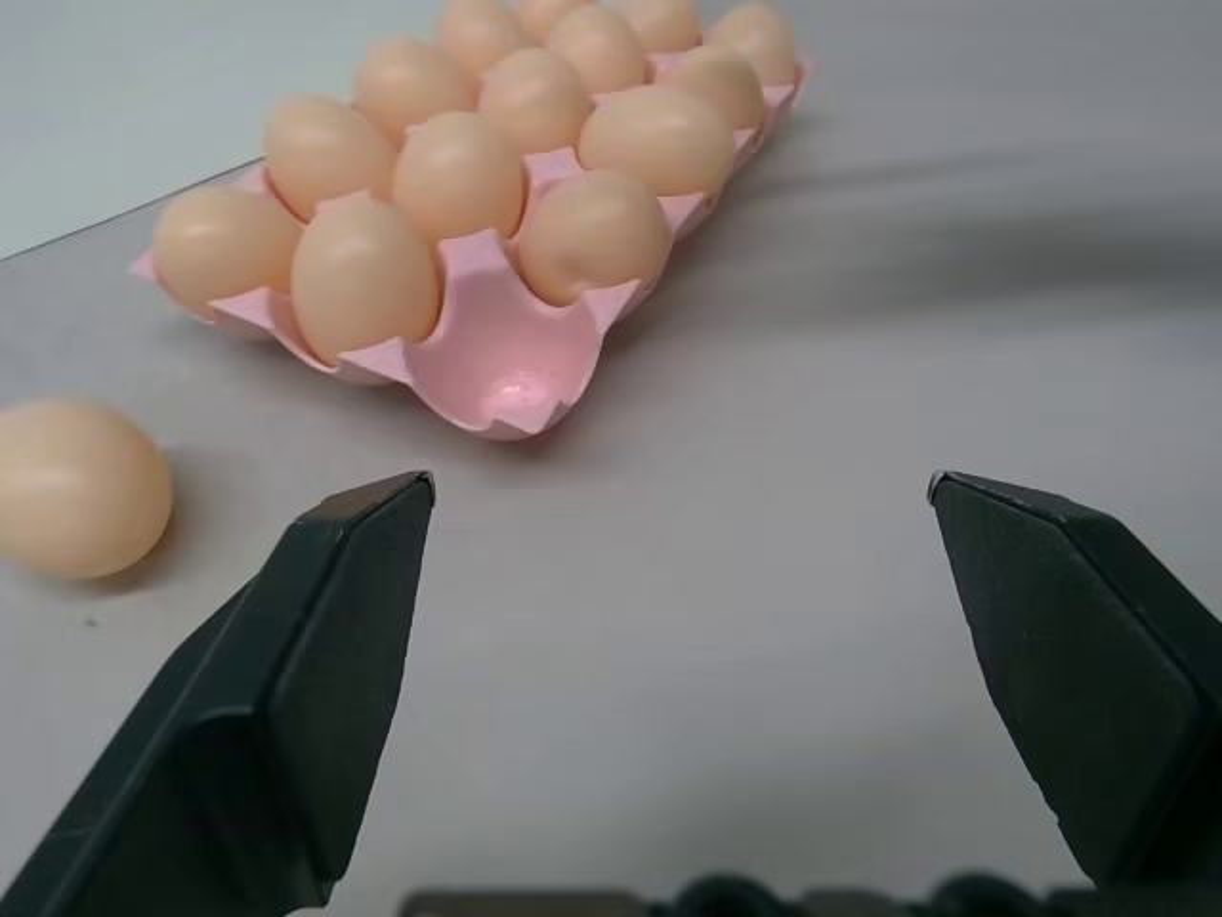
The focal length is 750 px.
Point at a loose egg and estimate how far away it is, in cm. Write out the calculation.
Location: (77, 486)
Edge pixels: (87, 402), (87, 579)
Span in the image = 579 - 402 = 177 px
Physical span ~ 4.1 cm
Depth = focal length * physical span / span in the image = 750 * 4.1 / 177 = 17.4 cm
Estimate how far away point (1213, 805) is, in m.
0.059
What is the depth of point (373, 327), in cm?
19.4
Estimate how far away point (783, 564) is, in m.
0.182
